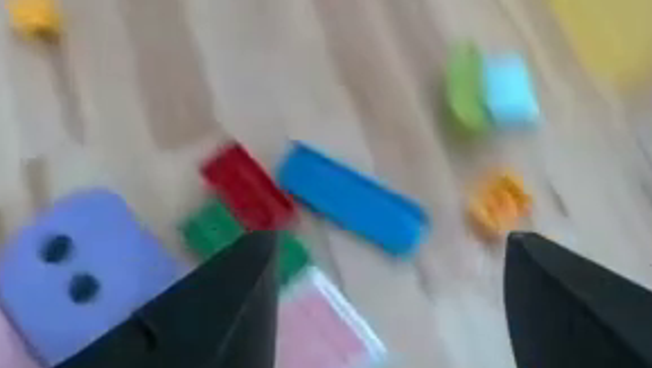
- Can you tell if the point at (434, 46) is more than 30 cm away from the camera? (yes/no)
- Yes.
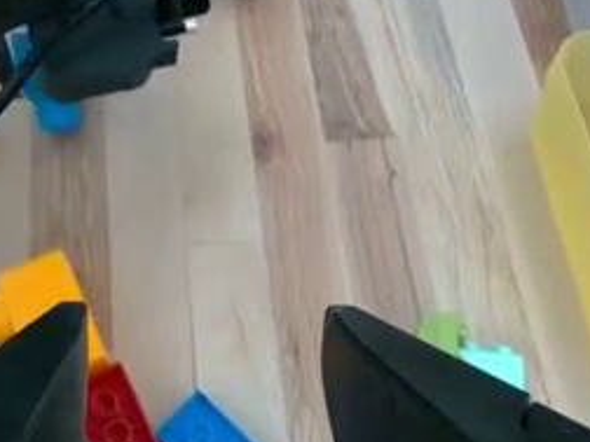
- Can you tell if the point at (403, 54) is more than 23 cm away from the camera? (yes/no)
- Yes.
